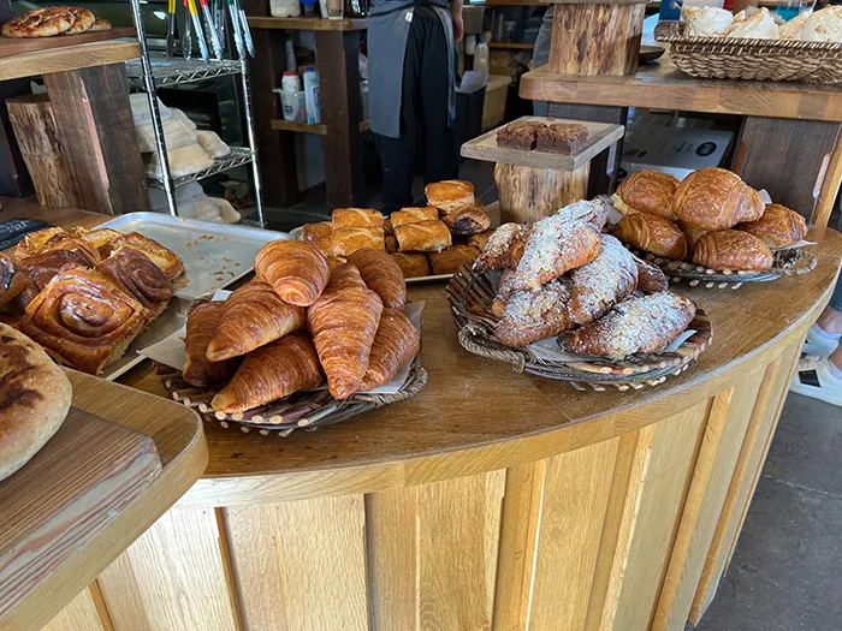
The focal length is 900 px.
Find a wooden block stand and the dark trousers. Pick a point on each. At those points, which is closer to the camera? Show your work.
Wooden block stand: pixel (540, 172), depth: about 146.5 cm
Dark trousers: pixel (421, 115), depth: about 310.6 cm
Compare the depths: 146.5 < 310.6
Closer: wooden block stand
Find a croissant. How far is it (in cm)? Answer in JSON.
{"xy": [633, 327], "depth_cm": 109.3}
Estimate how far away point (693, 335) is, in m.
1.141
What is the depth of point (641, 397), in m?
1.109
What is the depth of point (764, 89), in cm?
154.5
